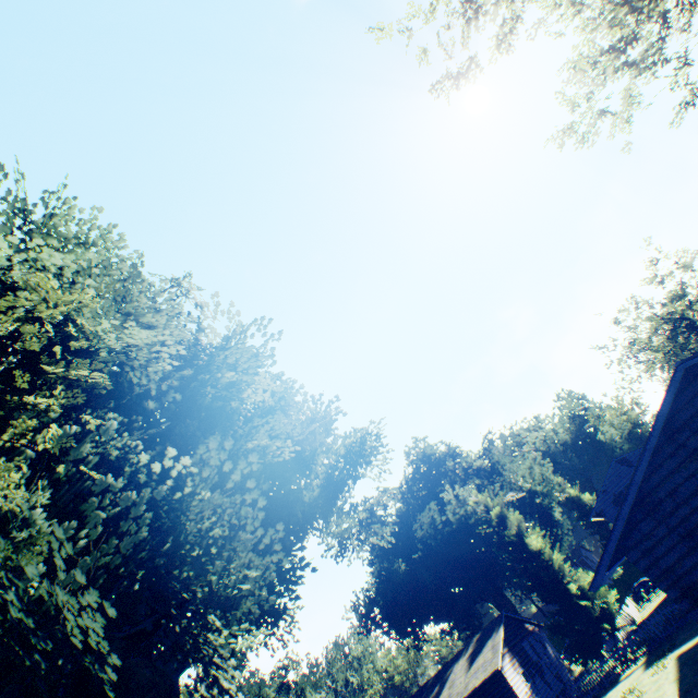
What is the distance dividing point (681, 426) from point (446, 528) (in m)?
34.4

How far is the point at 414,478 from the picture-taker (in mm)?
51875

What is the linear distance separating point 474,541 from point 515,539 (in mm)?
10813

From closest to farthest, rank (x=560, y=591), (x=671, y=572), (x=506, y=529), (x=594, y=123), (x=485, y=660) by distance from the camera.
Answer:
(x=671, y=572), (x=594, y=123), (x=485, y=660), (x=560, y=591), (x=506, y=529)

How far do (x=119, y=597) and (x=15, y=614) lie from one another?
12.4 ft

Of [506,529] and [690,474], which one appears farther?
[506,529]

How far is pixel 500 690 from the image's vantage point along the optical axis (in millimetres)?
23219

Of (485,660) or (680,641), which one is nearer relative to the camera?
(680,641)

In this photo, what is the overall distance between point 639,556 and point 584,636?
27.2m

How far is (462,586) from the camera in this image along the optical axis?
132 feet

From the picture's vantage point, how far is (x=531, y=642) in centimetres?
2862

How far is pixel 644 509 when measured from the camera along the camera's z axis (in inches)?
384

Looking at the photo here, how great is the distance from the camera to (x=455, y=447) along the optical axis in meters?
51.1

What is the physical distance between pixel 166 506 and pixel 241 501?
3454 mm

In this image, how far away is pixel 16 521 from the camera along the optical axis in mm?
10250

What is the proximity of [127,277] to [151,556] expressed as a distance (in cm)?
1779

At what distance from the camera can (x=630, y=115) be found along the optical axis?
16.5 meters

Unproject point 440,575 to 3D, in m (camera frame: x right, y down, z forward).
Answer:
(10.05, 24.96, 38.50)

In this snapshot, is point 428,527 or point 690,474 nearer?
point 690,474

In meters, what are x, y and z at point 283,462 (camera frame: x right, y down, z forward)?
(-5.36, 9.27, 28.38)

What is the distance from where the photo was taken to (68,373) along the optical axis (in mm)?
9312

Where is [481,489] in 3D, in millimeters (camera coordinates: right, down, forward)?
(17537, 18547, 46188)

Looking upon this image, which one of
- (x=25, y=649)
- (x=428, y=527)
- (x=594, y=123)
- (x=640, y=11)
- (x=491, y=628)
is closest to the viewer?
(x=25, y=649)
